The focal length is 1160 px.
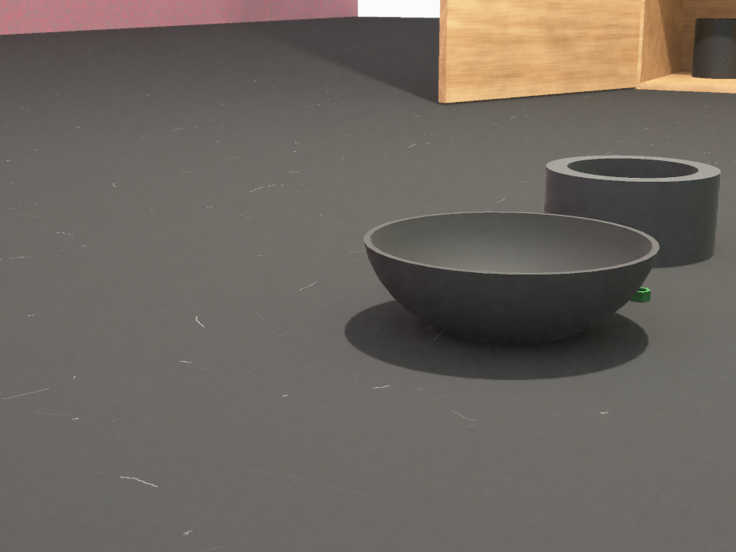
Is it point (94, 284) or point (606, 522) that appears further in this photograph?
point (94, 284)

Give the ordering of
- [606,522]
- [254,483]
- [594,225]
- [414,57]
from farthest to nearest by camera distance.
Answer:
[414,57]
[594,225]
[254,483]
[606,522]

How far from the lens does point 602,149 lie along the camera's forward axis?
1112 mm

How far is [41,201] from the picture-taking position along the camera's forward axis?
2.762 feet

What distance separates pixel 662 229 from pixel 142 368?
1.027 ft

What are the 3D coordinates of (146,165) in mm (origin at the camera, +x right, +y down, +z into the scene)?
(-192, -96, 1009)

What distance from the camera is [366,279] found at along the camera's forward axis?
62.2cm

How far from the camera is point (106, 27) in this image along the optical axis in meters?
3.918

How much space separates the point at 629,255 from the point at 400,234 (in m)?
0.109

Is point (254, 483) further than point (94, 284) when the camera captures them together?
No

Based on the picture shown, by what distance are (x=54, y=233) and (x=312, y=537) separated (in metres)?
0.452

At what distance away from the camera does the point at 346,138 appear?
1185 mm

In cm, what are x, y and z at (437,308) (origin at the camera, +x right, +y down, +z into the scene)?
(2.9, 1.4, 48.9)

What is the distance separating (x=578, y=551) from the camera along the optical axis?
325mm

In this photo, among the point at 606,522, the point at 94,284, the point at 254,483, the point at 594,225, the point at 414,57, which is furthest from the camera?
the point at 414,57

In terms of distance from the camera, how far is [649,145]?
113.8 cm

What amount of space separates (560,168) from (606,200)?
0.048m

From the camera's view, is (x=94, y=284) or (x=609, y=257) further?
(x=94, y=284)

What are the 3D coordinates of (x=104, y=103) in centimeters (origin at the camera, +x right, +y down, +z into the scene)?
(-34.3, -22.4, 151.7)

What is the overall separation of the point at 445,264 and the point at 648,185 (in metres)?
0.138

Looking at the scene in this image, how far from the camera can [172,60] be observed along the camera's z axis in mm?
2347

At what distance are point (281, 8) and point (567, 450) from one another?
465.7 centimetres

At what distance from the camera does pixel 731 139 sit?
3.866ft
